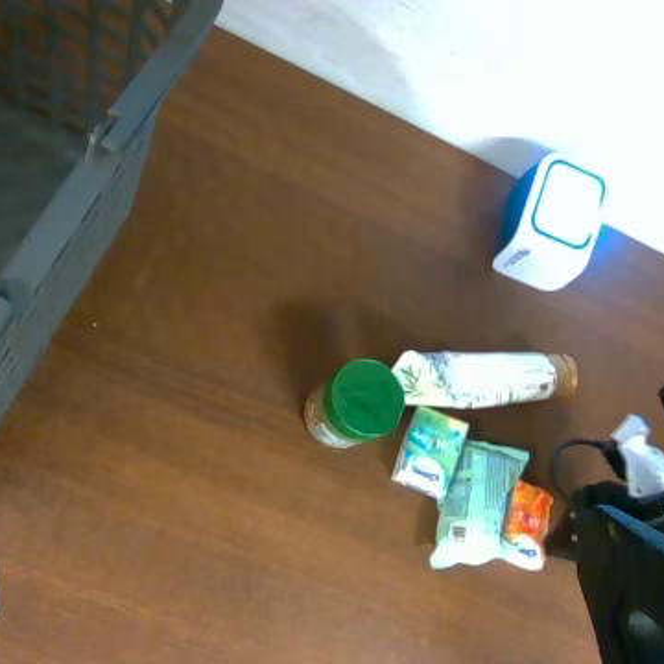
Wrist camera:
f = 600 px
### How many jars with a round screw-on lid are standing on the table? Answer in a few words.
Just one jar

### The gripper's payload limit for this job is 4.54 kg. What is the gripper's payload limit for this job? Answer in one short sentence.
The payload limit is 4.54 kg.

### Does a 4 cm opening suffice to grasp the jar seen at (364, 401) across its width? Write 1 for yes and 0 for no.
0

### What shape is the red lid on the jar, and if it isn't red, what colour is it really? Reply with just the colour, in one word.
Green

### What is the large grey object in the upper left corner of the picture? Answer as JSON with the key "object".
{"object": "plastic crate"}

